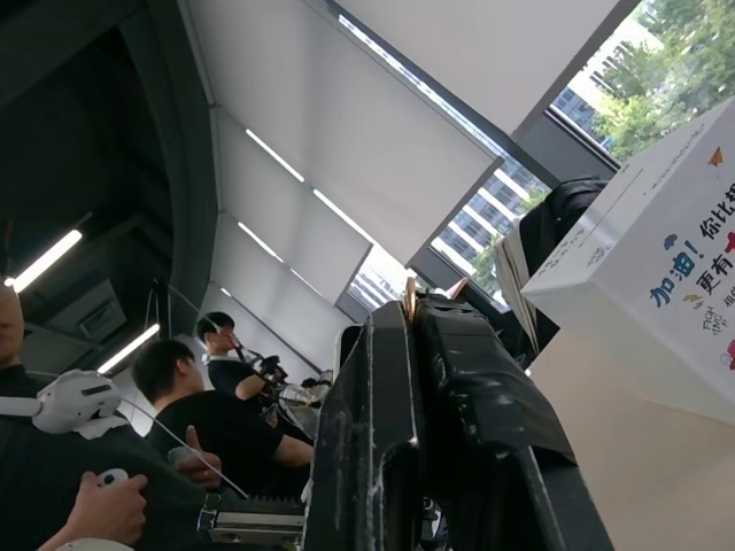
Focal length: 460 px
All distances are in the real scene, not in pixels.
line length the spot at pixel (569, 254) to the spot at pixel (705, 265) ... 0.092 m.
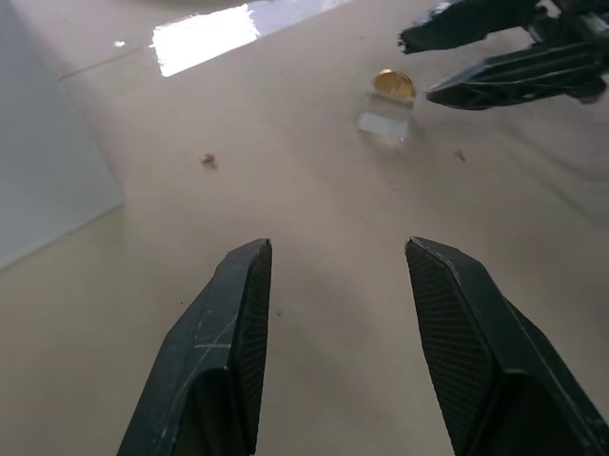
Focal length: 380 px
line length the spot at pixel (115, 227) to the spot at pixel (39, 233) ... 0.032 m.
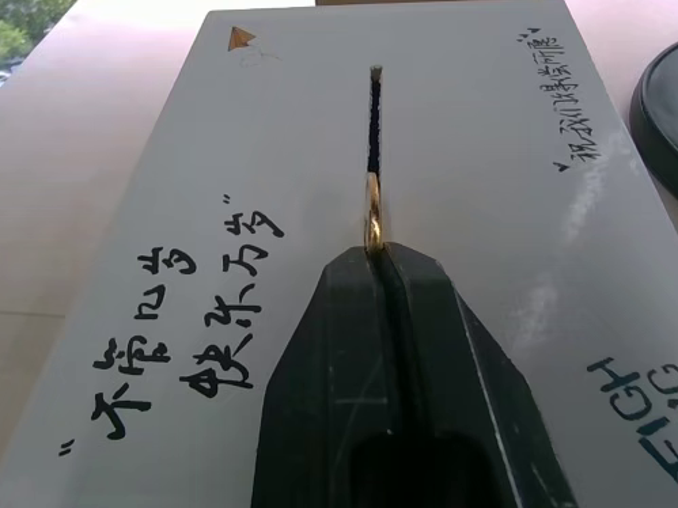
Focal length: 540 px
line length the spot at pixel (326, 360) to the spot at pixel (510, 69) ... 0.117 m.
